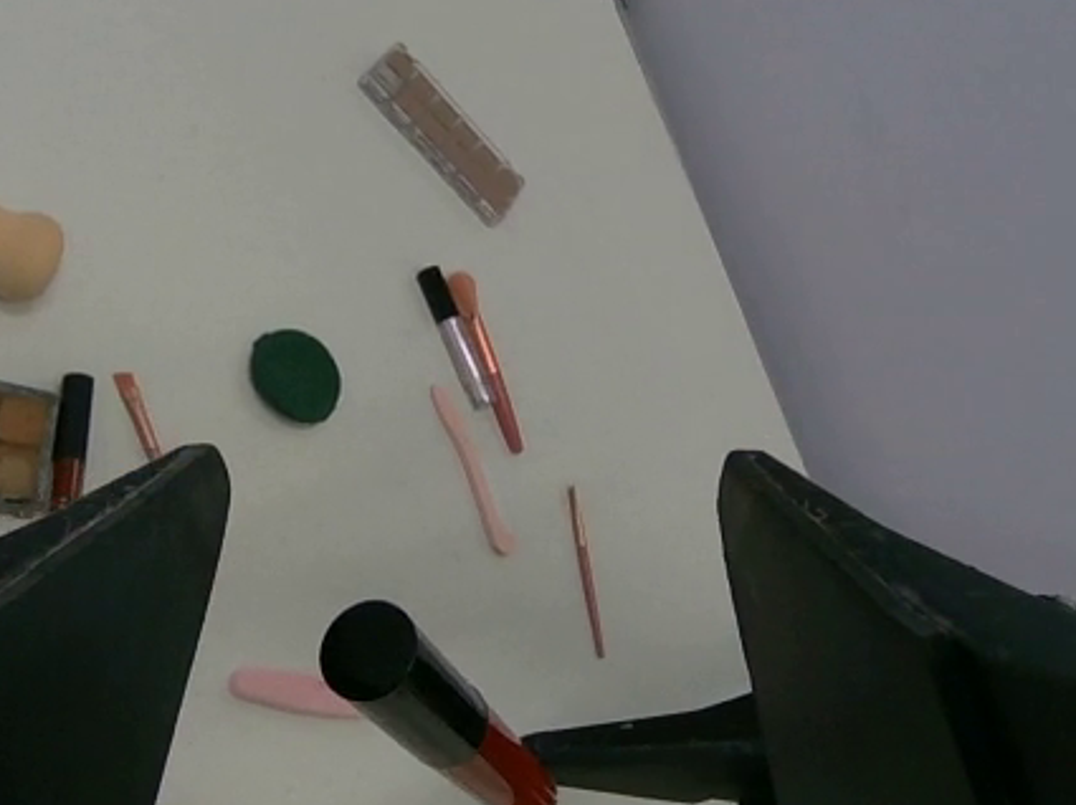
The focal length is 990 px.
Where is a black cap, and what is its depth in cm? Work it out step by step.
Pixel: (72, 439)
Edges: (69, 456), (78, 373)
Size in pixels = sqrt((78 - 69)^2 + (456 - 373)^2) = 83 px
True size ≈ 3.6 cm
Depth = focal length * true size / size in pixels = 990 * 3.6 / 83 = 42.9 cm
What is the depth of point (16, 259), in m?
0.400
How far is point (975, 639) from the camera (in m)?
0.076
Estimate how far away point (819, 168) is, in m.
0.864
